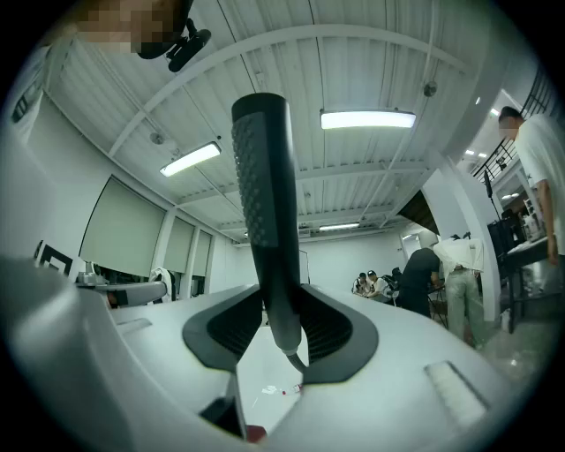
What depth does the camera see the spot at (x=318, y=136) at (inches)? 64.9
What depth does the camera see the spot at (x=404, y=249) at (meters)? 3.851
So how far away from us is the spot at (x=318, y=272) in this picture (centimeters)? 442.8
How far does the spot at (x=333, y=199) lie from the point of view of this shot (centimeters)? 305.3
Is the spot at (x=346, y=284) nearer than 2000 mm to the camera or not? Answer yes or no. no
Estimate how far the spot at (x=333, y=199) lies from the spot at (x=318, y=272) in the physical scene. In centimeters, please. 268.4
